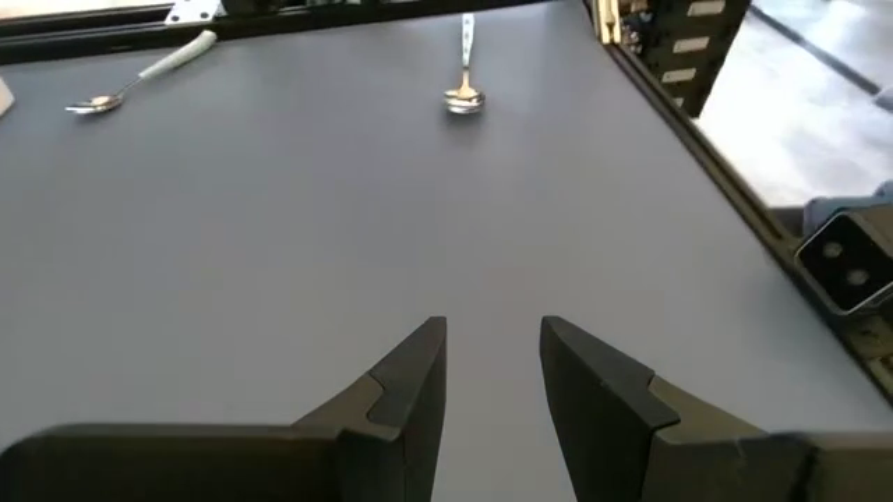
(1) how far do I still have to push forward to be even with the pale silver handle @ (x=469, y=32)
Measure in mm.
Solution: 416mm
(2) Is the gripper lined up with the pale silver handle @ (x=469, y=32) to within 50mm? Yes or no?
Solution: No
